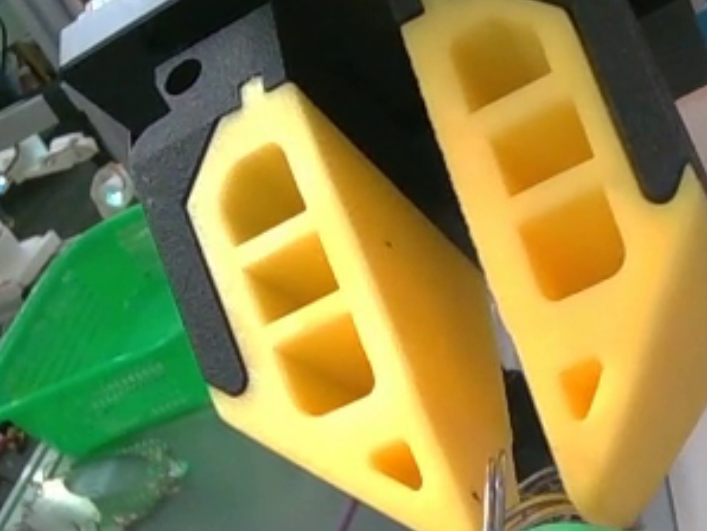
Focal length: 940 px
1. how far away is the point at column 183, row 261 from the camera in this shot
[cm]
Looks like 12.7 cm.
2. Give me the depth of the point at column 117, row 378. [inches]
It's 34.8 in away.
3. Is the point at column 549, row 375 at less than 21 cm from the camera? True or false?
true
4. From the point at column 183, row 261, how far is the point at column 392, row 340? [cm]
Estimated: 3.3 cm.
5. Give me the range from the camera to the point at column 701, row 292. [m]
Close to 0.101 m.
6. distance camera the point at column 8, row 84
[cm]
It's roughly 95.3 cm from the lens.
